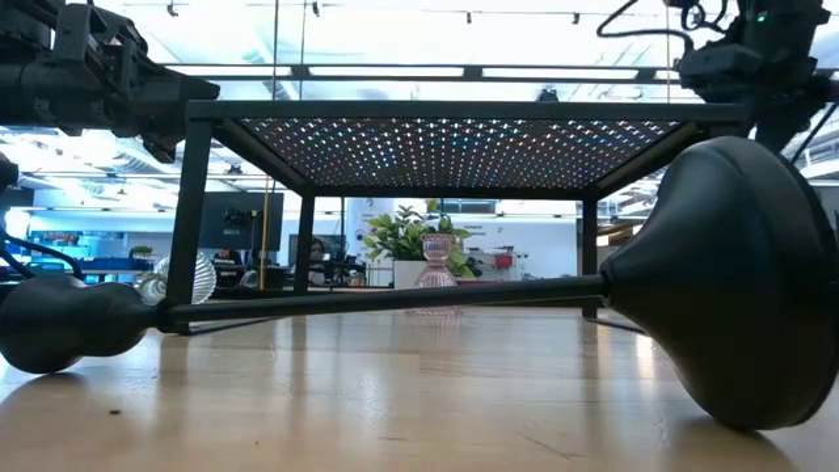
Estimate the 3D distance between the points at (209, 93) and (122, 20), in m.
0.10
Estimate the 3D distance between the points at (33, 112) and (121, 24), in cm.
10.9
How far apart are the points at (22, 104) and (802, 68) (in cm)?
70.6
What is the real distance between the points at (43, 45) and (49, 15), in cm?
3.3
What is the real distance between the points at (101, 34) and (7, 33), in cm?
9.4
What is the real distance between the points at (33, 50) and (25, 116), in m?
0.07
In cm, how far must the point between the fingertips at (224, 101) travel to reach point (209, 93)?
2.6
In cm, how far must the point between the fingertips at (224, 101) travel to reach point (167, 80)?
5.2
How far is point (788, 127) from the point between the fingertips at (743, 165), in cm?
5.4
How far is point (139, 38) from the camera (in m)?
0.43
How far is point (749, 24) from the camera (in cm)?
41.1
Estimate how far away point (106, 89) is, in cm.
34.0
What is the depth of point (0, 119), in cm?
37.6
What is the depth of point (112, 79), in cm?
35.8
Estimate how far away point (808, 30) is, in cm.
39.0
